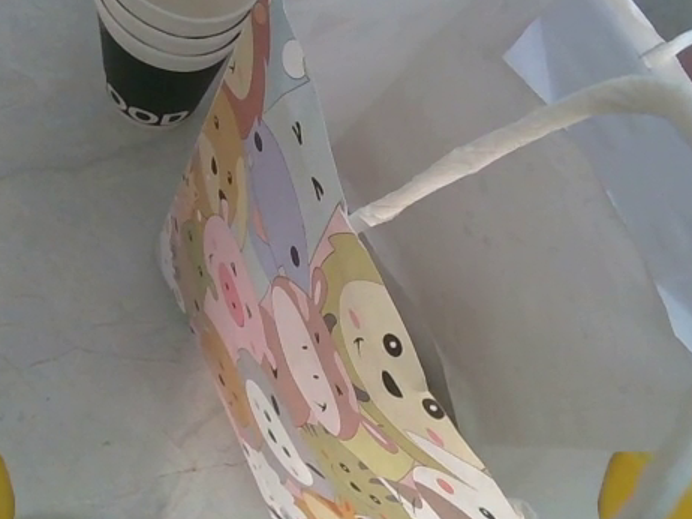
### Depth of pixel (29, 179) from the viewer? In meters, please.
about 0.359 meters

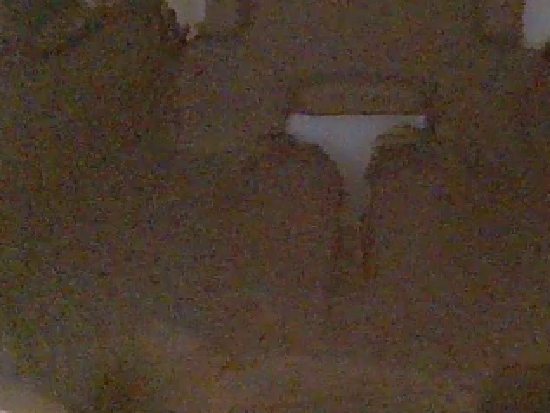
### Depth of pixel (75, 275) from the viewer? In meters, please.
about 0.087 meters

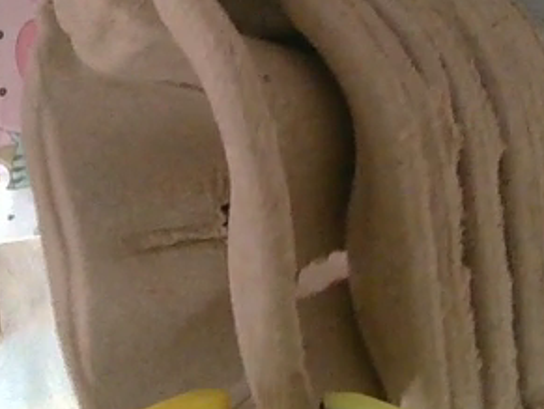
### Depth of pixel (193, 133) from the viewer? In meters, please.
about 0.150 meters

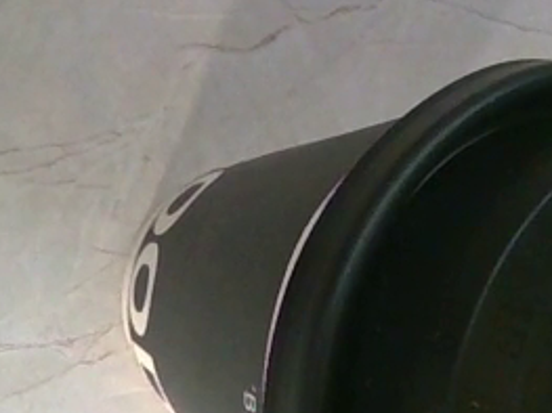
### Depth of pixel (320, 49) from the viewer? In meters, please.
about 0.216 meters

